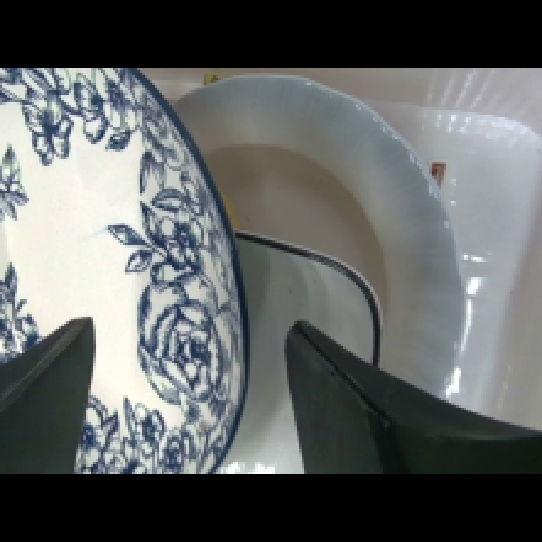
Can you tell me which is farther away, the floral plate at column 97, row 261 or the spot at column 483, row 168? The spot at column 483, row 168
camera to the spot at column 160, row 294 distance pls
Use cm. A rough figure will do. About 20 centimeters
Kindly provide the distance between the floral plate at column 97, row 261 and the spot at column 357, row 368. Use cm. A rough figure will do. About 15 centimeters
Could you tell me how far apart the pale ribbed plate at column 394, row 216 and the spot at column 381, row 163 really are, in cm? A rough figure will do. About 2 centimeters
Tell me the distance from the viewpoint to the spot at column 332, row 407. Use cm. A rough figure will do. About 10 centimeters
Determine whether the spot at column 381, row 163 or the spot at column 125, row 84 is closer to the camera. The spot at column 125, row 84
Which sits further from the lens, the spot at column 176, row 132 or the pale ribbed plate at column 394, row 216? The pale ribbed plate at column 394, row 216
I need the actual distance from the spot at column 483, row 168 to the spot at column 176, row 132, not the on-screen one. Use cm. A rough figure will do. About 20 centimeters
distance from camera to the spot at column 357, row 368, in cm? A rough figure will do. About 10 centimeters
